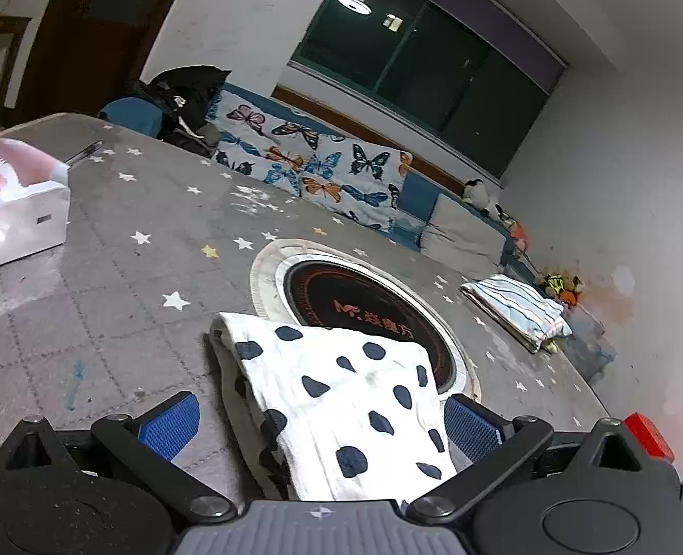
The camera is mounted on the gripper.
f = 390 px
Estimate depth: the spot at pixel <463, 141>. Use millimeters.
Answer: 2983 mm
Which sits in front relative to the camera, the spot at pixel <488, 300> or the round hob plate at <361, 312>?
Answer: the round hob plate at <361, 312>
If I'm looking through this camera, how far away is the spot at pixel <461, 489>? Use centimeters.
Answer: 6.3 cm
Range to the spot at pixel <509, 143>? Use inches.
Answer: 119.1 in
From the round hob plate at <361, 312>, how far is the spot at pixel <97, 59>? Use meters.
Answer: 2.337 m
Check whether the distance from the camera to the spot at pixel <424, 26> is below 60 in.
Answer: no
